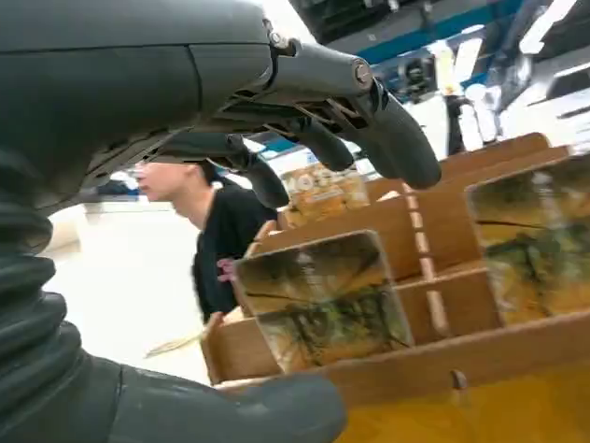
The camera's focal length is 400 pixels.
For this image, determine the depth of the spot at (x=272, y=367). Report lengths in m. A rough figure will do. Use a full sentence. Seen from the camera, the spot at (x=272, y=367) lies at a depth of 0.16 m.
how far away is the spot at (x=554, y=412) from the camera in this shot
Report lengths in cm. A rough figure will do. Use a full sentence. Looking through the camera, the spot at (x=554, y=412) is about 10 cm away.
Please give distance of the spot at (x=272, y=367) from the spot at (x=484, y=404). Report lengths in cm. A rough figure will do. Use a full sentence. The distance of the spot at (x=272, y=367) from the spot at (x=484, y=404) is about 8 cm.
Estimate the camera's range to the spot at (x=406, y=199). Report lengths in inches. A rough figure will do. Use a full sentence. The depth of the spot at (x=406, y=199) is 9 in.
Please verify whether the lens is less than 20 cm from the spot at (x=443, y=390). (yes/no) yes
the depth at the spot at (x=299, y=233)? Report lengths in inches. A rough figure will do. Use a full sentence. The camera sees the spot at (x=299, y=233) at a depth of 9 in.
